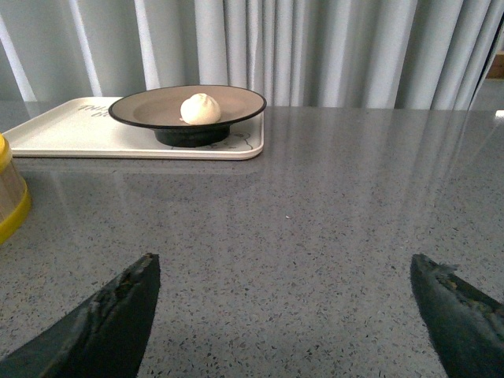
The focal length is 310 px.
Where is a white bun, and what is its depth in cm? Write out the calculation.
Pixel: (200, 109)
Edges: (180, 109), (220, 109)
Span in pixels = 220 - 180 = 40 px
Actual span ≈ 5.7 cm
Distance from the camera = focal length × actual span / span in pixels = 310 × 5.7 / 40 = 44.2 cm
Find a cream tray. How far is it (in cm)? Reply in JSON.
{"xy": [72, 134], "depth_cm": 50.0}
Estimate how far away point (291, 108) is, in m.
0.660
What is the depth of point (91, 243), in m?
0.270
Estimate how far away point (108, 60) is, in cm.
64.6
